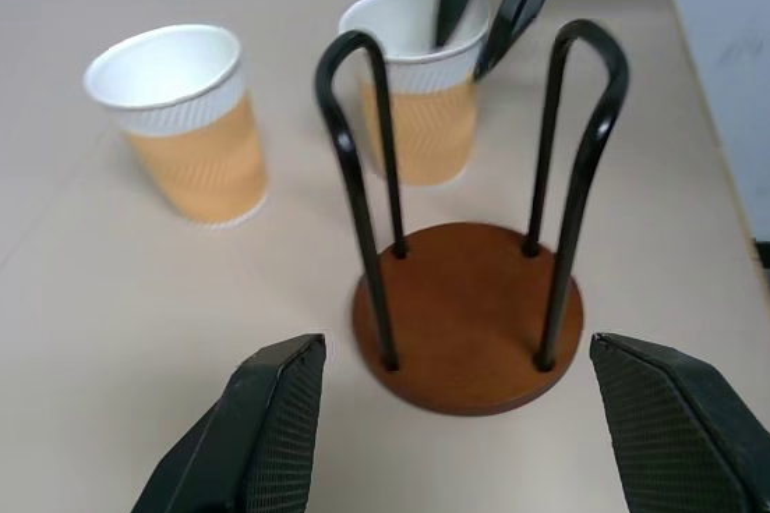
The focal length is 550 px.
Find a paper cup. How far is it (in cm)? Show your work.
Position in the image: (170, 84)
Endpoints: (139, 34), (262, 198)
Size in the image = √((262 - 139)² + (198 - 34)²) = 205 px
Physical size ≈ 10.4 cm
Depth = focal length × physical size / size in the image = 550 × 10.4 / 205 = 27.9 cm
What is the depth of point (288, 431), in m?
0.077
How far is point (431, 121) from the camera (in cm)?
26.8
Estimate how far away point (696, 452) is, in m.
0.068
